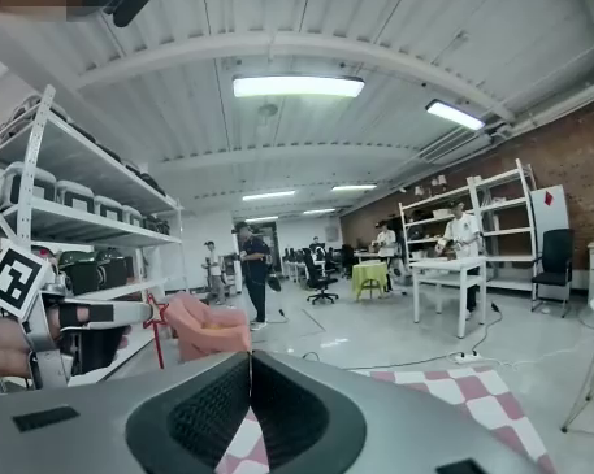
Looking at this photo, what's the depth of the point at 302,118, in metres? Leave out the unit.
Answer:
2.627
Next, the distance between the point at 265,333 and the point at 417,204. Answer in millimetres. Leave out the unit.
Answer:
4256
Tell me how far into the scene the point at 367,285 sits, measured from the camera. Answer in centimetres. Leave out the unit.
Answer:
378.5
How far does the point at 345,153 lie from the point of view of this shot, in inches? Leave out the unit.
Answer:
140.2
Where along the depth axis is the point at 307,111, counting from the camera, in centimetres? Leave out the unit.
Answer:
247.0
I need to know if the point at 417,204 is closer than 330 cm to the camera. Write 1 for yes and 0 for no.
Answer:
0
